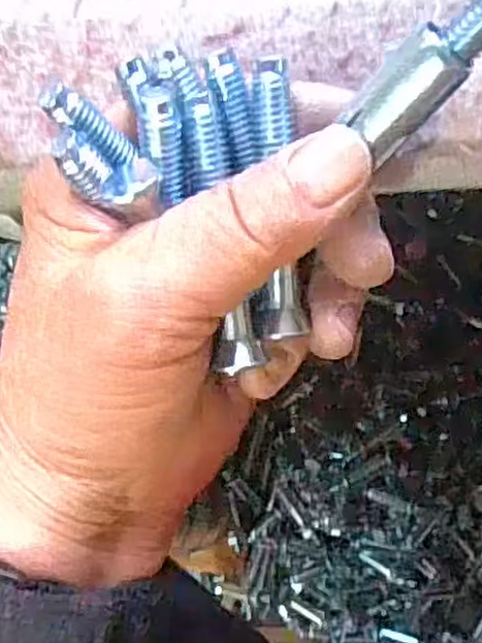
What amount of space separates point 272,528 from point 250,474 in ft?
0.165

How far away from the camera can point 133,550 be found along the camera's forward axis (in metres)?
0.175

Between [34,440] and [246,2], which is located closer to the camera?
[34,440]

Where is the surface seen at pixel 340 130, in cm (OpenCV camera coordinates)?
(1.9, -3.7, 14.3)

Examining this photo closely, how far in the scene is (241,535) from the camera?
2.016 ft

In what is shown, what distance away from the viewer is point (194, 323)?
5.51 inches

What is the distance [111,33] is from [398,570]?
1.633ft

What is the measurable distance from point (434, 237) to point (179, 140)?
1.615ft

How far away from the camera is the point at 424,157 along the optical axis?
22.0cm

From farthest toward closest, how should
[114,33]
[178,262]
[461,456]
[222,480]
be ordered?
[222,480]
[461,456]
[114,33]
[178,262]

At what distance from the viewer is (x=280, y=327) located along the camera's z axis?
0.164 metres

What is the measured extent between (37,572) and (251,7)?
0.485ft

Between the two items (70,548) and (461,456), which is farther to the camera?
(461,456)

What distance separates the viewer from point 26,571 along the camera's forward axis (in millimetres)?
155

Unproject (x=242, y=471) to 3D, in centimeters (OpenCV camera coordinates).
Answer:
(0.1, 13.0, 61.6)

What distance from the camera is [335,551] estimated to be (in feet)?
1.912

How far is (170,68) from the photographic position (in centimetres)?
15.3

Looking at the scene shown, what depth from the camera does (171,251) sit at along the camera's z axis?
0.137 m

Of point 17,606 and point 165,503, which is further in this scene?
point 165,503

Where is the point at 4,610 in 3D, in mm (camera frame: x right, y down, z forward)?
(-51, 63, 153)

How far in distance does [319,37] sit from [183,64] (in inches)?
2.10

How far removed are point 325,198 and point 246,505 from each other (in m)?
0.506

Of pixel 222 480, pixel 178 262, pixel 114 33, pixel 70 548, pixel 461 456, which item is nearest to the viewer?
pixel 178 262
